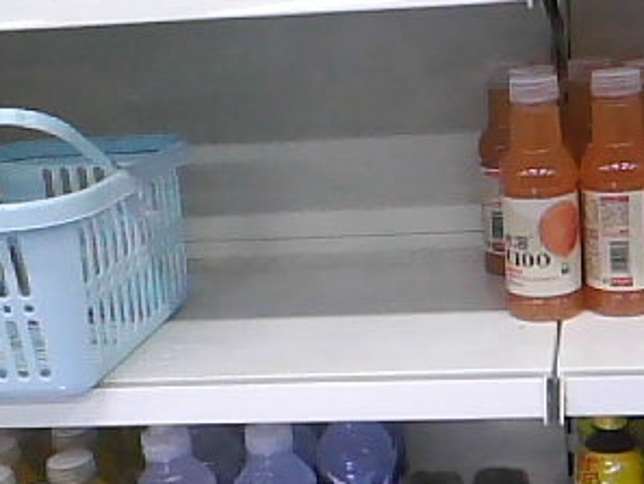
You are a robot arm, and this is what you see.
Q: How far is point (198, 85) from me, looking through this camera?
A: Roughly 114.4 cm.
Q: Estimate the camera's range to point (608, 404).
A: About 74.6 cm.
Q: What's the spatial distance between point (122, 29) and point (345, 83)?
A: Looks like 23.7 cm.
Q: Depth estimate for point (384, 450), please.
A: That's 99.7 cm.
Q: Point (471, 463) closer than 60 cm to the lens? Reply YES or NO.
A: NO.
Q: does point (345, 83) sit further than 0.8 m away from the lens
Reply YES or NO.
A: YES.
